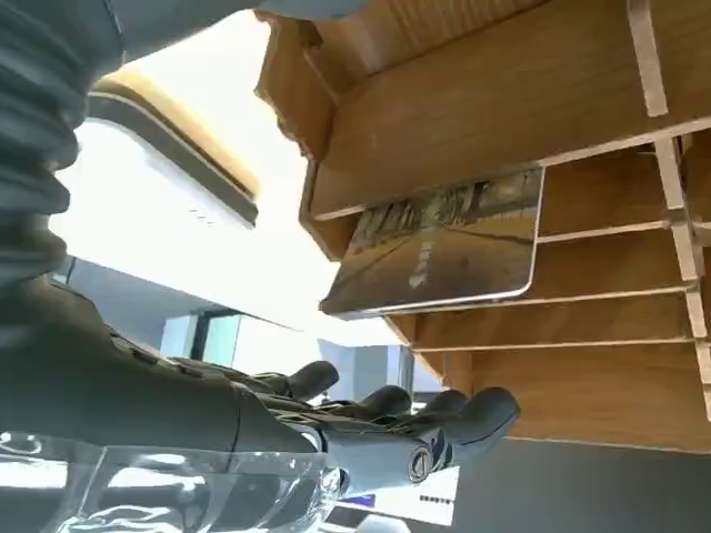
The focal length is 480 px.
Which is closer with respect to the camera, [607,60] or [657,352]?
[607,60]

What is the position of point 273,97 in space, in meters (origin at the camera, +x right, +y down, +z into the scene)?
(-0.025, -0.053, 0.152)

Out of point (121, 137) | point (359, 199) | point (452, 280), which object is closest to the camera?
point (452, 280)

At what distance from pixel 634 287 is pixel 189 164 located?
225 mm

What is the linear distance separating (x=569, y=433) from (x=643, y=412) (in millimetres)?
30

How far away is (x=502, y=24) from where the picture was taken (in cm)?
13.6

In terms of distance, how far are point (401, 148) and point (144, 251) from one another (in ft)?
1.156

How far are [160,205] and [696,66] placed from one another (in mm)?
271

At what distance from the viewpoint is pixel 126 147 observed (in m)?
0.241

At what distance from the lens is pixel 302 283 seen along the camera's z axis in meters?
0.491

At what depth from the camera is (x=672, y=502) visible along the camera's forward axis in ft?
0.757

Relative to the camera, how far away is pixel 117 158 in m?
0.251

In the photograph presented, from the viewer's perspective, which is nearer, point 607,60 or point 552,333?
point 607,60

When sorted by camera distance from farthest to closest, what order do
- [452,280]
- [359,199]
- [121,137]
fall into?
1. [121,137]
2. [359,199]
3. [452,280]

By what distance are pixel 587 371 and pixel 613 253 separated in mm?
80

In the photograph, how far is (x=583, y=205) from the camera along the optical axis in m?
0.126

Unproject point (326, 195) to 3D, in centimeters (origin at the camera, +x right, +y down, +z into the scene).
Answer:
(-0.9, -2.2, 15.4)

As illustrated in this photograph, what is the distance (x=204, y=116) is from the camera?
0.247 m

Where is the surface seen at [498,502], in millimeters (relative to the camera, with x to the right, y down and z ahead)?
(86, 141, 280)

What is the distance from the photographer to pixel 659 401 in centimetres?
17.8

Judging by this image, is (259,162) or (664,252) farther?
(259,162)

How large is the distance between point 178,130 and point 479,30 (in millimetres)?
178

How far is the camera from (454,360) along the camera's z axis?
0.215m
